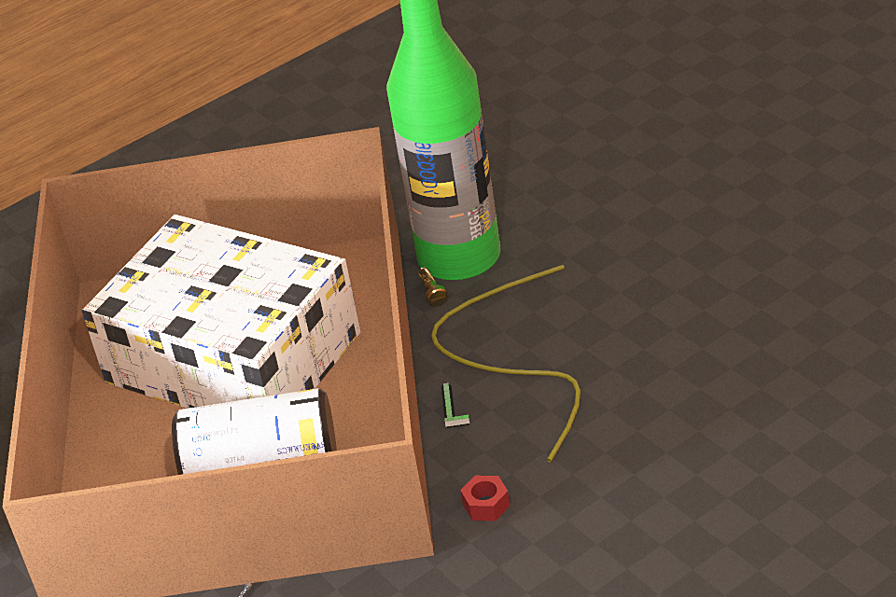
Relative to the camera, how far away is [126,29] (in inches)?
141.74

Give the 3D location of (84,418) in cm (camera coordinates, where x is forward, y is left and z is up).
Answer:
(165.0, 30.7, -10.1)

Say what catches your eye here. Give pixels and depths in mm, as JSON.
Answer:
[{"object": "bolt", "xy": [433, 290], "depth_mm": 1695}, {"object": "nut", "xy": [483, 490], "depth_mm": 1522}]

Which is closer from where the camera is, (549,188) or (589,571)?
(589,571)

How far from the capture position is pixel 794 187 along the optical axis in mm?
1771

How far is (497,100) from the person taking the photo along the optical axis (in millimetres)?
1934

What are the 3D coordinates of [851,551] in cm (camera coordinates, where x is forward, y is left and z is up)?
(143.8, -29.7, -18.6)

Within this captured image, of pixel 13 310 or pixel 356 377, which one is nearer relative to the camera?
pixel 356 377

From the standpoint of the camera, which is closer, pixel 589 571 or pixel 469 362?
pixel 589 571

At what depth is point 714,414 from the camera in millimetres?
1563

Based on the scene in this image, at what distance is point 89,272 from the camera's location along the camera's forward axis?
1785mm

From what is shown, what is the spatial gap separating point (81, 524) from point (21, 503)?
47mm

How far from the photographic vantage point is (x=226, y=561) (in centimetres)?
147.1

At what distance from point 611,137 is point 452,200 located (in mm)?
252

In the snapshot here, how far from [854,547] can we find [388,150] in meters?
0.662

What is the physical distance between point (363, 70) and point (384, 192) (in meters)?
0.392

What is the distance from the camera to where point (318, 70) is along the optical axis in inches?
79.32

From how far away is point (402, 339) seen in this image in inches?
59.94
